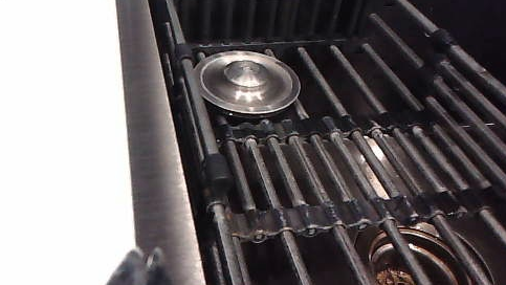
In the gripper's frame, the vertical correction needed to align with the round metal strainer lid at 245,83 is 4.0in down.
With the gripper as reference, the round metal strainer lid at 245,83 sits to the right.
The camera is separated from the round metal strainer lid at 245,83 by 14.4in.
